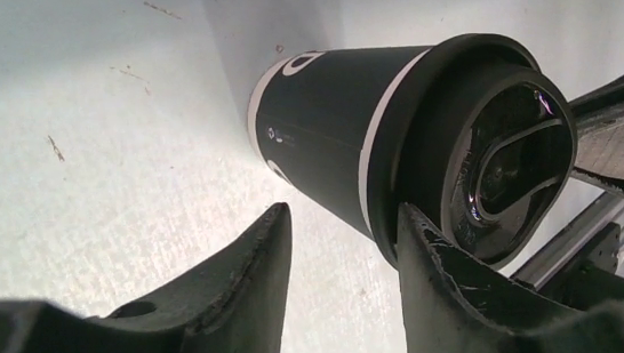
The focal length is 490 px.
**Relative to the camera, is pixel (614, 250) nearer than pixel (440, 225)? Answer in JSON.**
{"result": false}

**Compute the depth of pixel (288, 9) in camera coordinates. (Unit: centimetres) Round it. Answer in JSON.**
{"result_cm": 23}

**What's the straight distance from pixel (317, 150) over to pixel (440, 225)? (Unit: centimetres) Round it. Answer in JSON.**
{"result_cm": 5}

**Determine whether pixel (578, 333) or pixel (317, 150) is closer to the camera. Answer in JSON.**
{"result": "pixel (578, 333)"}

**Is it pixel (404, 111) or pixel (118, 242) that's farther from the camera? Answer in JSON.**
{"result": "pixel (118, 242)"}

**what's the real distance pixel (288, 9) to pixel (118, 242)
(Unit: centimetres) Round it. Answer in JSON.**
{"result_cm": 13}

